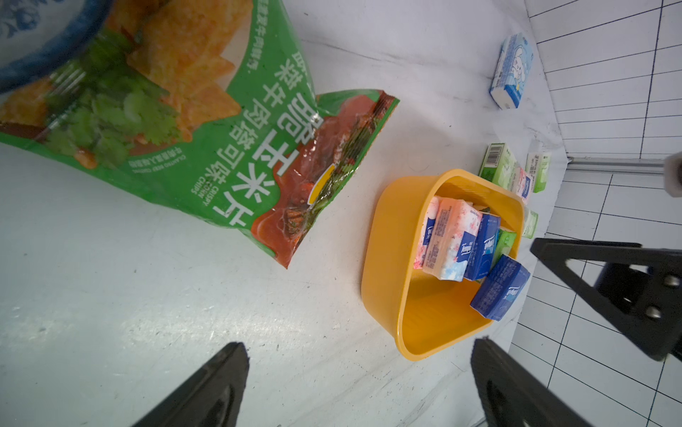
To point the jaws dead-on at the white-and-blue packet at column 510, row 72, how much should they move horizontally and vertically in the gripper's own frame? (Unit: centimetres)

Move the gripper 20.7 centimetres to the right and 10.2 centimetres up.

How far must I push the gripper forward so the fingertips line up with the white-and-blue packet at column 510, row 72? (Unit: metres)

0.297 metres ahead.

